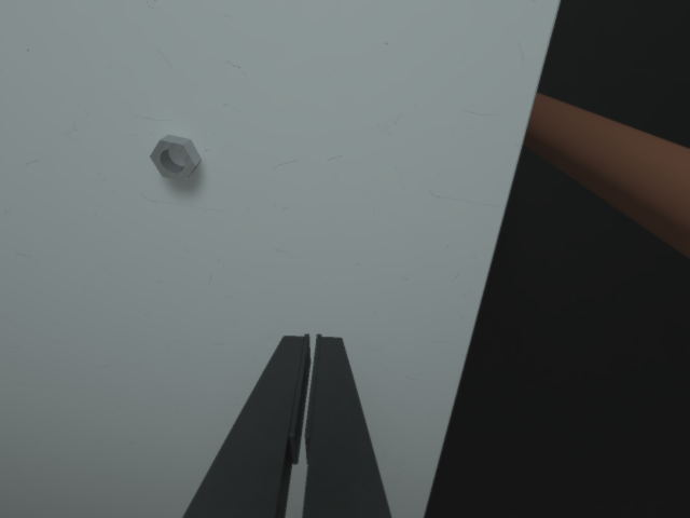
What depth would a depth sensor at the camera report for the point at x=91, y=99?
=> It's roughly 0.226m from the lens.
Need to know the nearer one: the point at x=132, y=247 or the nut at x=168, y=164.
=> The nut at x=168, y=164 is in front.
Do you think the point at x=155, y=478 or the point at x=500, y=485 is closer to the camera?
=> It looks like the point at x=155, y=478 is nearer.
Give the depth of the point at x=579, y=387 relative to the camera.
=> Looks like 1.684m.
